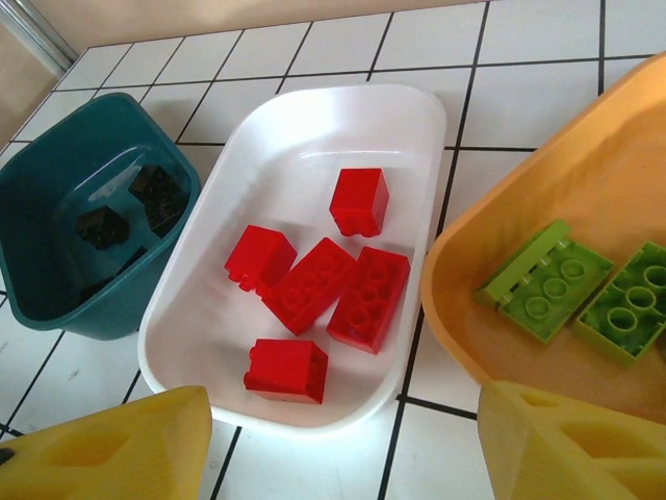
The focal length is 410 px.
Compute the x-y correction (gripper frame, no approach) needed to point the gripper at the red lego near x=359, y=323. Shift 1.4 cm right and 7.9 cm down.
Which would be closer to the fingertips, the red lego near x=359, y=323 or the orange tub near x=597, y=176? It would be the red lego.
